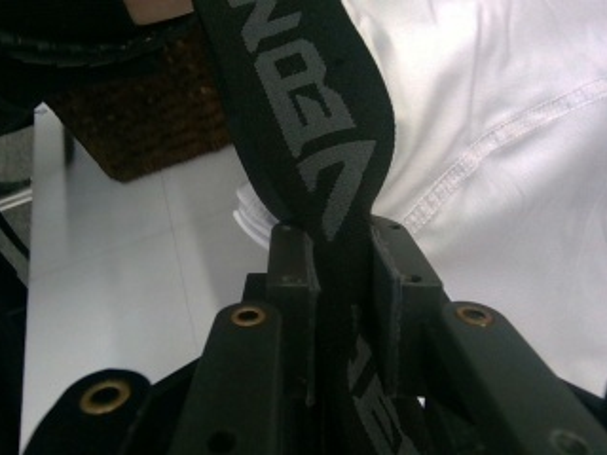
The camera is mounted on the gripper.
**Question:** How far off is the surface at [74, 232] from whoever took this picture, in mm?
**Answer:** 305 millimetres

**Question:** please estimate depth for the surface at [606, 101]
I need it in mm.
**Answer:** 307 millimetres

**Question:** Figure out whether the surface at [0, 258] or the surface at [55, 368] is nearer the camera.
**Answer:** The surface at [55, 368]

